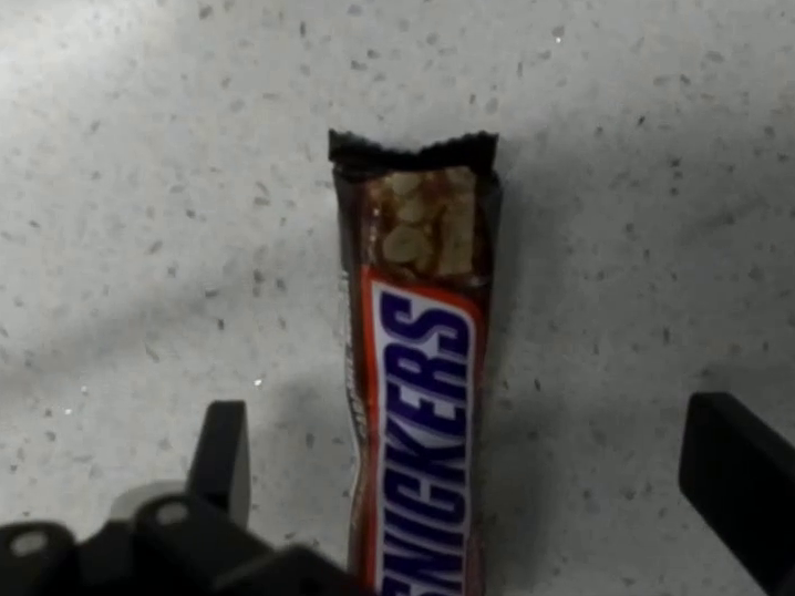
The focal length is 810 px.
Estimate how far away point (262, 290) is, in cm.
18.9
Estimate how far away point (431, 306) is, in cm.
16.5
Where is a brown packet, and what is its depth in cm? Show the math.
Location: (421, 197)
Edges: (346, 374), (482, 368)
Apparent size = sqrt((482 - 346)^2 + (374 - 368)^2) = 136 px
Actual size ≈ 2.9 cm
Distance = focal length * actual size / apparent size = 810 * 2.9 / 136 = 17.3 cm
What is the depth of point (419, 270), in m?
0.163
